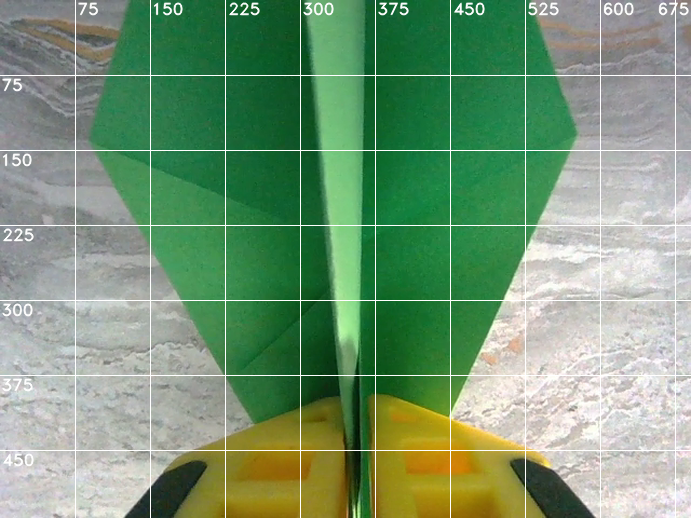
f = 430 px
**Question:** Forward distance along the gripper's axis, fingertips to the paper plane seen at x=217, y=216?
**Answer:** 0.9 cm

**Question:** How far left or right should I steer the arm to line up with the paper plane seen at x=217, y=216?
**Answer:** left 2.7 cm

